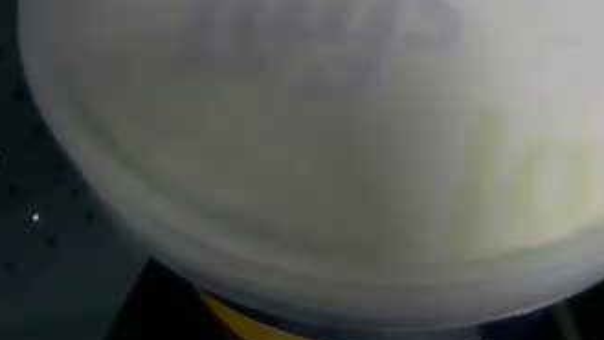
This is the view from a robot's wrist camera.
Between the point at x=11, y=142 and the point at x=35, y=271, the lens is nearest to the point at x=11, y=142.
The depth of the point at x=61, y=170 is 0.320 m.
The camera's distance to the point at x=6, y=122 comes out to 0.291 m.
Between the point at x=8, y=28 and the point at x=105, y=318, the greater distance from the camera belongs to the point at x=105, y=318.
